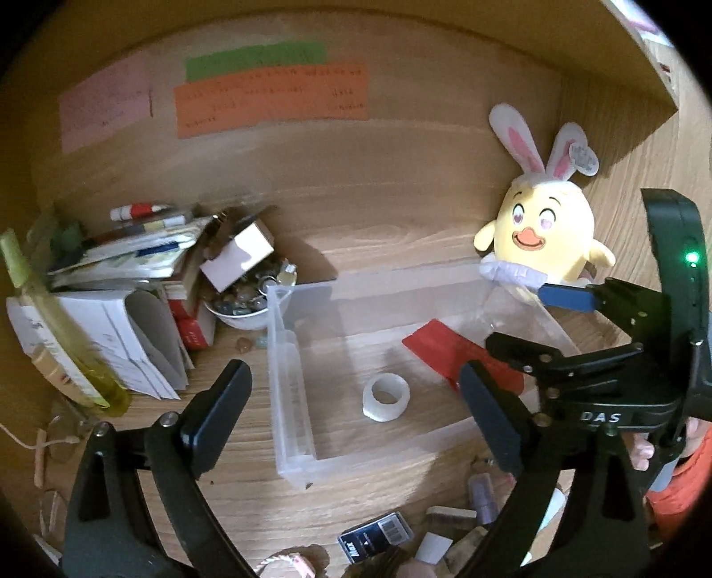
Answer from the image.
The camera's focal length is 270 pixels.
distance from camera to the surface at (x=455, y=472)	178 millimetres
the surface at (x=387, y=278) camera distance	259 millimetres
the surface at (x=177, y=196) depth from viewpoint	252 millimetres
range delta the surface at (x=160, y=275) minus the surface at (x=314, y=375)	-91 millimetres
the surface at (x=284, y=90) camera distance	220 millimetres
